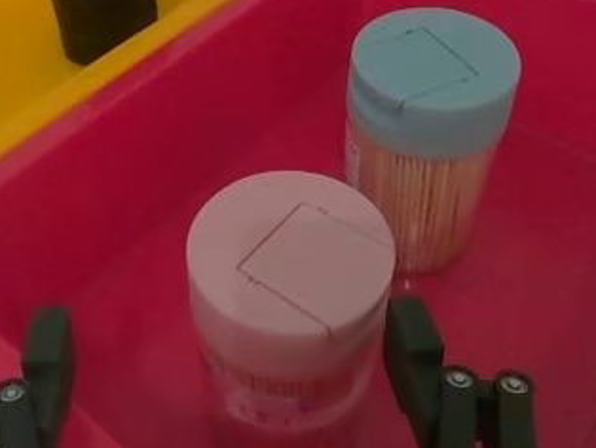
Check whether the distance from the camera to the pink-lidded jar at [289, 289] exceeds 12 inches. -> nope
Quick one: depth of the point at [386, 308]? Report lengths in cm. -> ~18.1 centimetres
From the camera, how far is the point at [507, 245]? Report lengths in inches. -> ~11.4 inches
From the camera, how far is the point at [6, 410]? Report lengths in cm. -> ~14.1 centimetres
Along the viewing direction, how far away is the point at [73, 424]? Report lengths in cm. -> ~17.2 centimetres
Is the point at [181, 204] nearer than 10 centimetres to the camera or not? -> nope
